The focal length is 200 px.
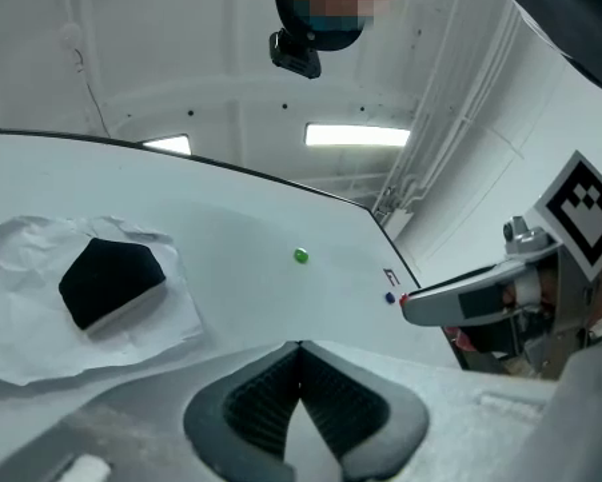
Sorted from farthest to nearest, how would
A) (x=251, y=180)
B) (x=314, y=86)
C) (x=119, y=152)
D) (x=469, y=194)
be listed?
(x=469, y=194) > (x=314, y=86) > (x=251, y=180) > (x=119, y=152)

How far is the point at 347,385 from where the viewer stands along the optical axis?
0.228ft

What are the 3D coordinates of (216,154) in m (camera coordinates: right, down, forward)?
(-1.086, -1.132, 2.358)

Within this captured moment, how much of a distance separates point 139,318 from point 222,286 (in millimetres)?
115

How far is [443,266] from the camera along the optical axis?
3112mm

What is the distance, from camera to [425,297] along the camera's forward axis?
0.483 feet

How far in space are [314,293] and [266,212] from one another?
201mm

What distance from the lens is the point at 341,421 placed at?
0.068 metres

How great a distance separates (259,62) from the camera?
169.1 cm

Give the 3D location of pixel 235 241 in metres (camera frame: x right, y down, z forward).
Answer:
(-0.113, 0.000, 0.336)

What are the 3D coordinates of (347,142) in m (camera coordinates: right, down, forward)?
(0.464, -0.966, 1.830)

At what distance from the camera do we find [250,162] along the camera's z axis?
259.7 cm

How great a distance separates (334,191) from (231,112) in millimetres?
1975

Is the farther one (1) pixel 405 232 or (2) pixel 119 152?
(1) pixel 405 232

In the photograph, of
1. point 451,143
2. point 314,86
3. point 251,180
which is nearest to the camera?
point 251,180

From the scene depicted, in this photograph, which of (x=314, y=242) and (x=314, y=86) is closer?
(x=314, y=242)

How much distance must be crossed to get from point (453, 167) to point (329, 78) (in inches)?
90.01

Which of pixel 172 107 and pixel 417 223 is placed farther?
pixel 417 223

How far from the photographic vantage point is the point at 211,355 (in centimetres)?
20.3

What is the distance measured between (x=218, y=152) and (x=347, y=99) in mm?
1833

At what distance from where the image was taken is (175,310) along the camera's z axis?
0.210 meters

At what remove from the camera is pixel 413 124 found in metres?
2.204

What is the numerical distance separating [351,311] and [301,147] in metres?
2.688
